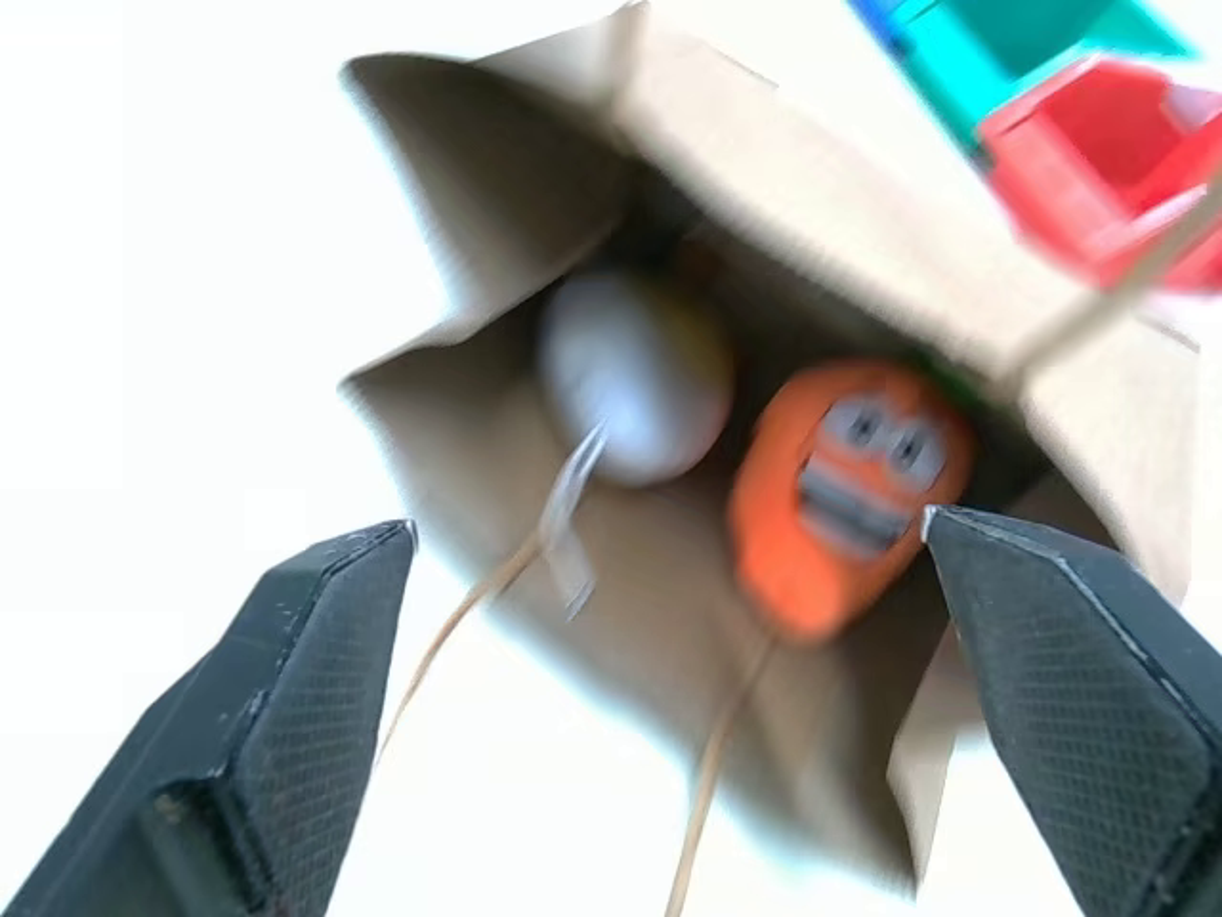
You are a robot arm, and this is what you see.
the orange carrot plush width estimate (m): 0.050
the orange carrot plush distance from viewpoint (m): 0.193
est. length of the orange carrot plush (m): 0.073
